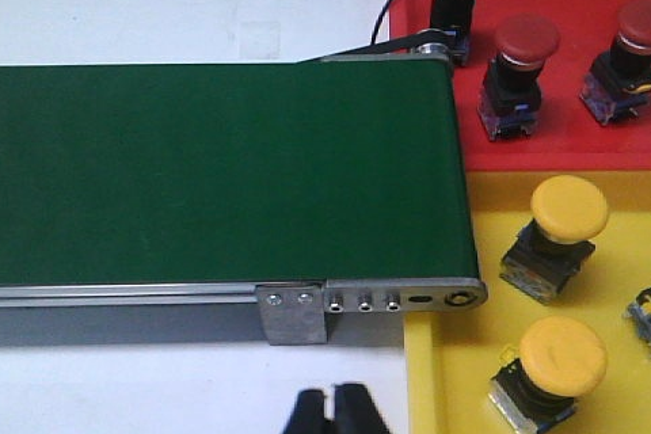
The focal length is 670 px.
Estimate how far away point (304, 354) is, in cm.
38.3
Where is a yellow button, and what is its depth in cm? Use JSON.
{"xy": [562, 353], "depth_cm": 29.8}
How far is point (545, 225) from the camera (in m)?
0.34
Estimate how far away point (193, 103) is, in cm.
38.5
